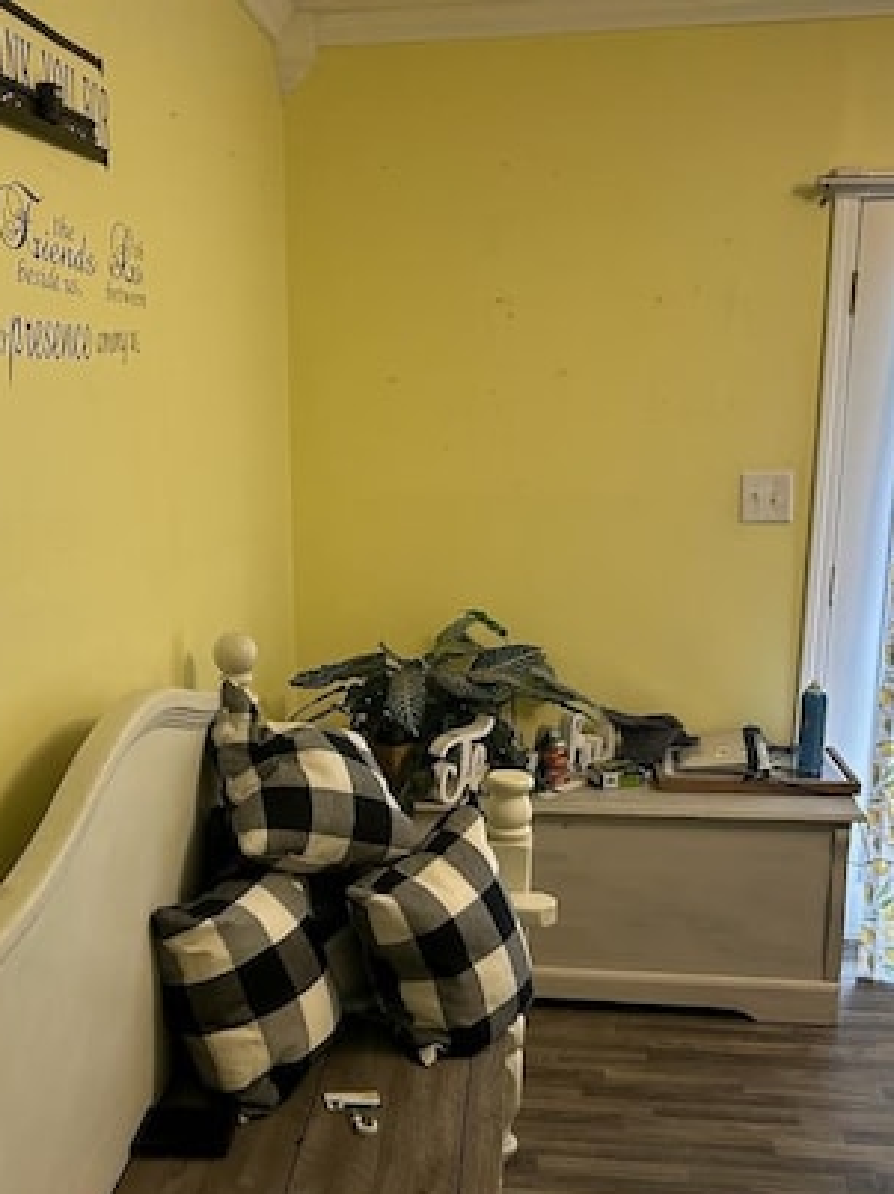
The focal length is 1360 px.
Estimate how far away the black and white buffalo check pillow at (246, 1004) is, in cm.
181.7
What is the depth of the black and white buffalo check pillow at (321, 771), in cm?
201.0
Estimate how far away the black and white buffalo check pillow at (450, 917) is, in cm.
195.9
